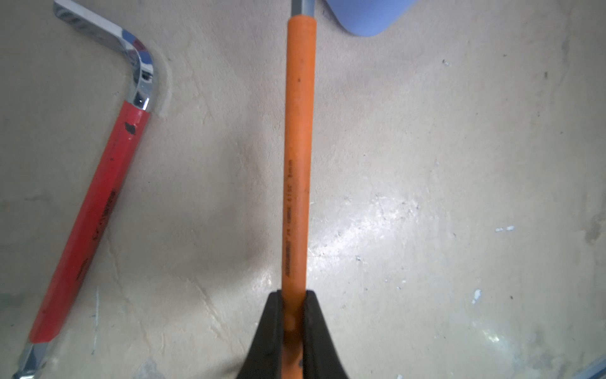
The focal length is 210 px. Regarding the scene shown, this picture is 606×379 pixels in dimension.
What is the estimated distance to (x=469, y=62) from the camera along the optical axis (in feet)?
0.44

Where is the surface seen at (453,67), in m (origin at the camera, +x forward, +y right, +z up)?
(0.134, 0.103, 0.069)

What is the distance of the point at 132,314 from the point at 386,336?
0.16m

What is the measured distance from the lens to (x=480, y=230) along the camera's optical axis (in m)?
0.15

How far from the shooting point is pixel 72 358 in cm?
12.3

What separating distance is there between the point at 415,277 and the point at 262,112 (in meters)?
0.14

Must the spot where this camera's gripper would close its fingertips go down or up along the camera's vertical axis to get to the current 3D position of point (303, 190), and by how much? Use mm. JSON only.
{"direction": "up", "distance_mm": 48}

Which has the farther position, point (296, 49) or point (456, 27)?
point (456, 27)

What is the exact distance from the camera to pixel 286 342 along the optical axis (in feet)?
0.28

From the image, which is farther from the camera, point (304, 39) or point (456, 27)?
point (456, 27)

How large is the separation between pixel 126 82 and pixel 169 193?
0.06 meters

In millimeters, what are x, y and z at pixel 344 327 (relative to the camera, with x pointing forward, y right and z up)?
(143, 36, -91)

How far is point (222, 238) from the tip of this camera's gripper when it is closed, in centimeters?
5.5

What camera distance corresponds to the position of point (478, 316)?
0.510 ft

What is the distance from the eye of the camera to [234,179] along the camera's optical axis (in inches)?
4.83

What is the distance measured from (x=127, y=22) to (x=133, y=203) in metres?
0.09

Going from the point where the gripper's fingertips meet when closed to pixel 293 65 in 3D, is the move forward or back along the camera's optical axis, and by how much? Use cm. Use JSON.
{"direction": "back", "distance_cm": 2.1}

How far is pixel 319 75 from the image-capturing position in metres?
0.12

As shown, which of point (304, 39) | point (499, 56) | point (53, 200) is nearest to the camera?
point (304, 39)

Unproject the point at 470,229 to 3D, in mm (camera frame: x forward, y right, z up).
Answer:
(147, 125, -30)

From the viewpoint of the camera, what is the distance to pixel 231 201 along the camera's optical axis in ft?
0.41

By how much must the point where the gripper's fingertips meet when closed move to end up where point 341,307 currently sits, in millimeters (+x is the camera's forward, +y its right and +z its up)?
(47, 35, -26)

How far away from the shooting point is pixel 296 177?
7.8cm

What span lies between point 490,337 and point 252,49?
24.9 cm

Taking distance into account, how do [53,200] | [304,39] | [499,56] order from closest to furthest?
[304,39], [53,200], [499,56]

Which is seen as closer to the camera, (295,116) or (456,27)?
(295,116)
